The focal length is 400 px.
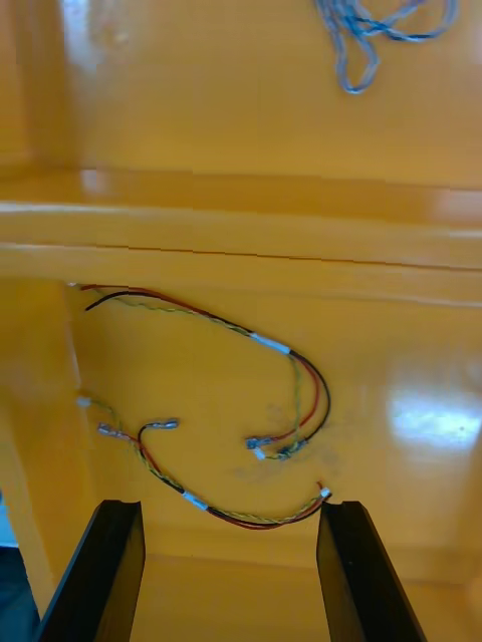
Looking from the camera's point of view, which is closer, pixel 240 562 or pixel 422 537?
pixel 422 537

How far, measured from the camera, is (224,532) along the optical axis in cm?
30.9

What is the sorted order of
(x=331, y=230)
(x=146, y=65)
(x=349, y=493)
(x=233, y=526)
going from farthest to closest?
(x=233, y=526)
(x=349, y=493)
(x=146, y=65)
(x=331, y=230)

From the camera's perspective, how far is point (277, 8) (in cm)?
15.9

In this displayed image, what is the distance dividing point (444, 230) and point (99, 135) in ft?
0.511

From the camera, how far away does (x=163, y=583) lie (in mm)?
311

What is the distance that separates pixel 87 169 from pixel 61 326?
9.0cm

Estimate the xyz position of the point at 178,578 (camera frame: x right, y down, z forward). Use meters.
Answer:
(-0.043, 0.207, 0.314)

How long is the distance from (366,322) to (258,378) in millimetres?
71

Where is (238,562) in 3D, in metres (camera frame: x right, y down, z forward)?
(0.005, 0.200, 0.325)

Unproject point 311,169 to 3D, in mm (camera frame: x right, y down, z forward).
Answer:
(37, -72, 186)

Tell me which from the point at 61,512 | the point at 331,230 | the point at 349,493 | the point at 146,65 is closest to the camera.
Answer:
the point at 331,230

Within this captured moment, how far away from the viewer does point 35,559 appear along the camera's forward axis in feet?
0.772

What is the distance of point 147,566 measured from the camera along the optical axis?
322 millimetres

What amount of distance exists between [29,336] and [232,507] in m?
0.192

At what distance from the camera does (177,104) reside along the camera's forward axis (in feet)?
0.584

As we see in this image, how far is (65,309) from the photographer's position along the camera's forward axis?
0.747ft

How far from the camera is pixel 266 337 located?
0.228 metres

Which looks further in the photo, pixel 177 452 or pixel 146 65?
pixel 177 452

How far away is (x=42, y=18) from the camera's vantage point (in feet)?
0.548

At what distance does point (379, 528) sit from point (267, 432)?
125mm

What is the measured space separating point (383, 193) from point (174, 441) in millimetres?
199

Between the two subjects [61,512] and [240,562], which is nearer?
[61,512]
